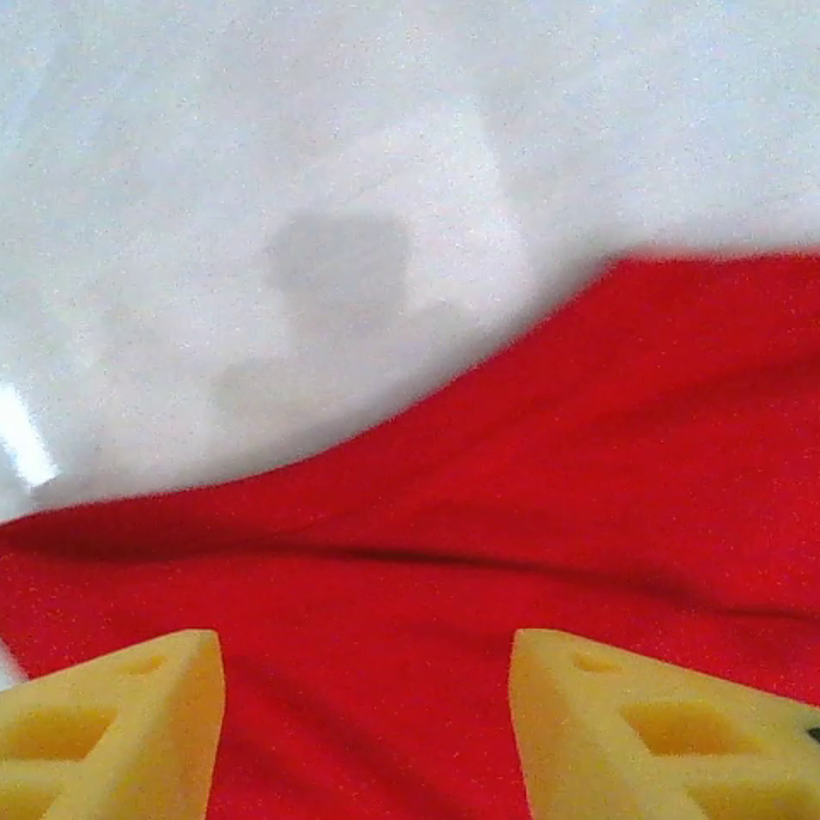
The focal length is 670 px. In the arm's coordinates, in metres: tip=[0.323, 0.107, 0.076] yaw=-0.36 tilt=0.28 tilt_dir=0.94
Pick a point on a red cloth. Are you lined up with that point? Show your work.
Red cloth: pixel (672, 477)
Where the gripper would land: (342, 513)
Error right in the image ~ 0.078 m
Error up in the image ~ 0.007 m
Image right, in the arm's axes = (cos(yaw), sin(yaw)) = (cos(-0.36), sin(-0.36)) = (0.936, -0.352)
Image up, in the arm's axes = (-sin(yaw), cos(yaw)) = (0.352, 0.936)
Move = error right * image right + error up * image up = 0.078 * (0.936, -0.352) + 0.007 * (0.352, 0.936) = (0.075, -0.021) m
Goal = tip + move = (0.323, 0.107) + (0.075, -0.021) = (0.398, 0.086) m
Distance to move = sqrt(0.075**2 + (-0.021)**2) = 0.078 m
Lined up (within 0.02 m)? 0.078 >= 0.02, so no
